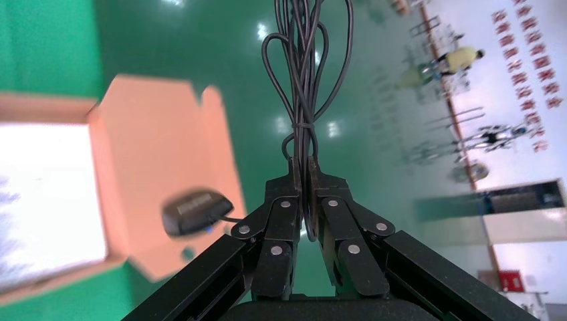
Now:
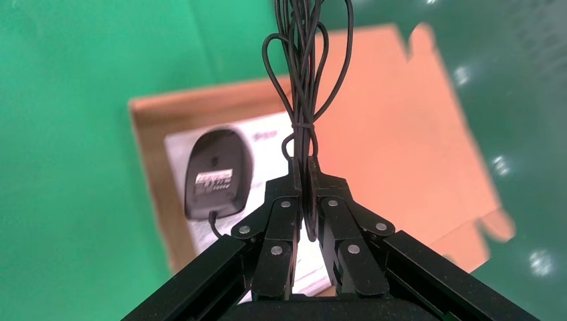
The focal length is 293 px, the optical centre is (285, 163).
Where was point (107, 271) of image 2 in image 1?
out of view
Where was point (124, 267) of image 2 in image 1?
out of view
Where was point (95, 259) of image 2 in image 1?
out of view
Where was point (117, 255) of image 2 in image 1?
out of view
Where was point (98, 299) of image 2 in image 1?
out of view
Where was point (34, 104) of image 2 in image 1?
out of view
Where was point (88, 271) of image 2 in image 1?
out of view
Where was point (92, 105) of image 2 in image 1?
out of view
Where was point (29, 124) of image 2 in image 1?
out of view
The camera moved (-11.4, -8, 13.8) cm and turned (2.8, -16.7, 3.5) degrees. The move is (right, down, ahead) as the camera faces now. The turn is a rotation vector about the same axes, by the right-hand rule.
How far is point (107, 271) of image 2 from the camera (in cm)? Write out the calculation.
Same point in image 1: out of view, so can't triangulate
Estimated depth ≈ 26.2 cm
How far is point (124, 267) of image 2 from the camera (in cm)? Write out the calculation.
Same point in image 1: out of view, so can't triangulate
Estimated depth ≈ 26.8 cm
